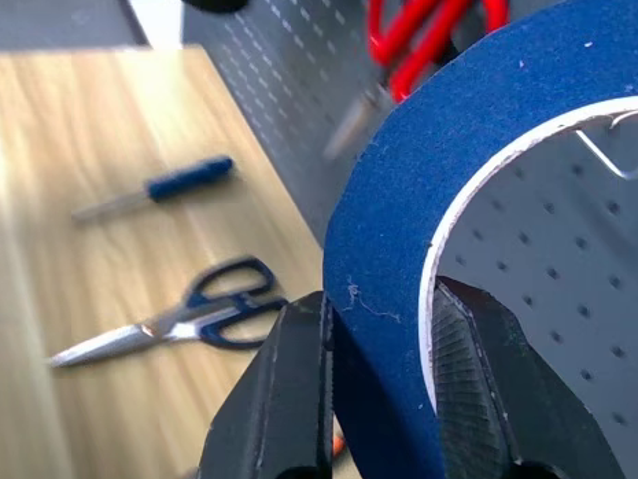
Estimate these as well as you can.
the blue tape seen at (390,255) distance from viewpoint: 0.10 m
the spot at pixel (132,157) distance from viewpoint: 0.53 m
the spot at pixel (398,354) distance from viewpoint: 0.09 m
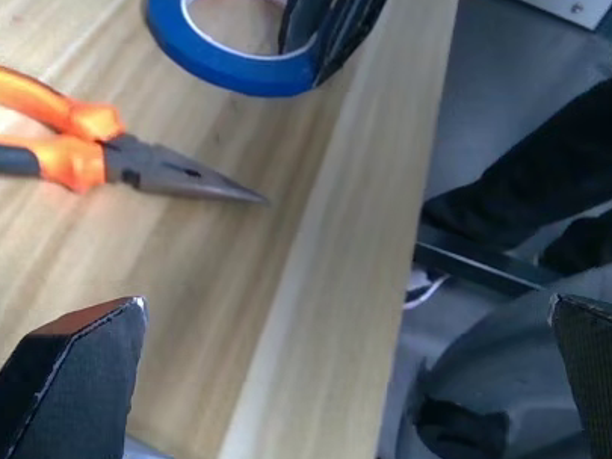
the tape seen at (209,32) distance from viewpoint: 0.33 m
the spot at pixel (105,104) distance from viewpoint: 0.26 m
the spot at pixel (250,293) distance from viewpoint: 0.24 m
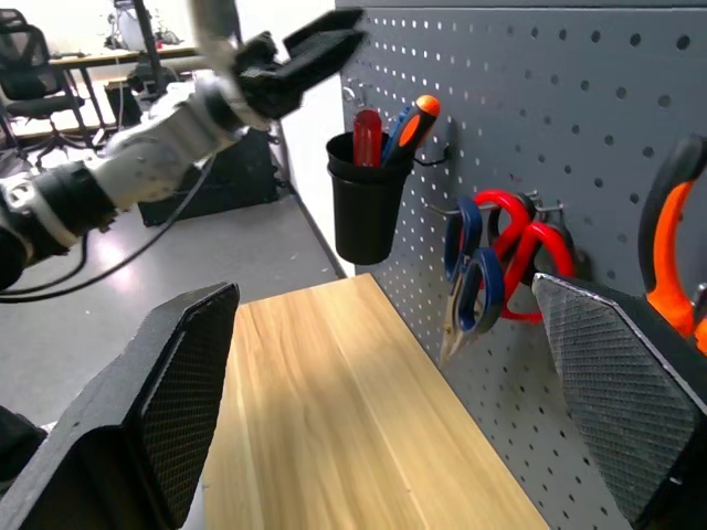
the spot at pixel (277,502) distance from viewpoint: 0.41 m
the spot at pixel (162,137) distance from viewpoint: 0.35 m
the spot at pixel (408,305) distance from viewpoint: 0.59 m
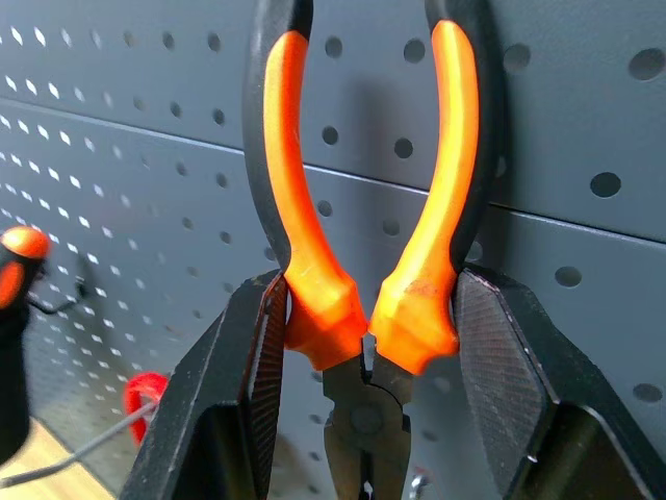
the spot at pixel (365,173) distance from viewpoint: 0.13 m
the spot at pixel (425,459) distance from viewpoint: 0.16 m
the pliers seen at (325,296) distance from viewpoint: 0.09 m
